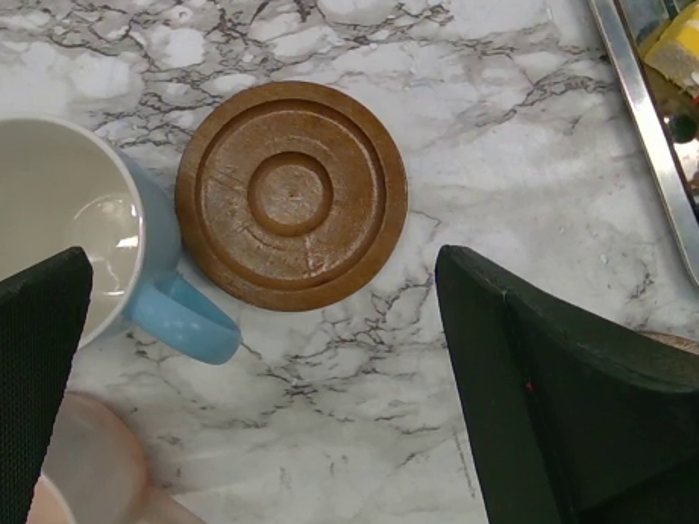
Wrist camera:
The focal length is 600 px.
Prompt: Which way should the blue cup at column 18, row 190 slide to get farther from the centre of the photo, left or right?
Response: Left

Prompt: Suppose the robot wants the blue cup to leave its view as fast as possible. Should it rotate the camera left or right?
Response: Right

